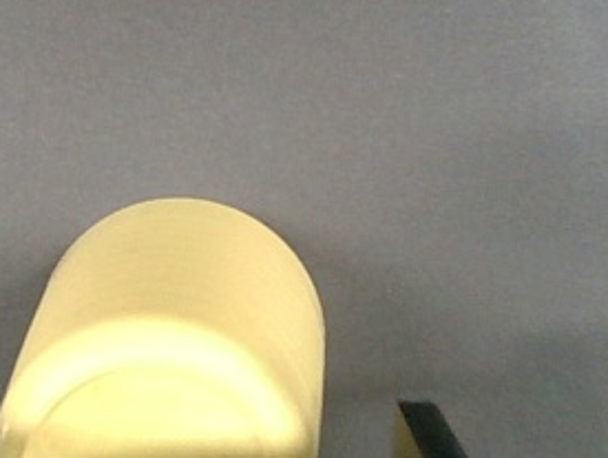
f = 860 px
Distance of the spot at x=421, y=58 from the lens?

approximately 22.2 cm

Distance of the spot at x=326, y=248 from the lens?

approximately 22.9 cm

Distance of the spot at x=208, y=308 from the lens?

approximately 15.6 cm

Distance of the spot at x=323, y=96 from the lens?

approximately 22.1 cm

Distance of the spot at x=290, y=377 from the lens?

approximately 15.5 cm

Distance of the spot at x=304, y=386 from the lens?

approximately 16.2 cm

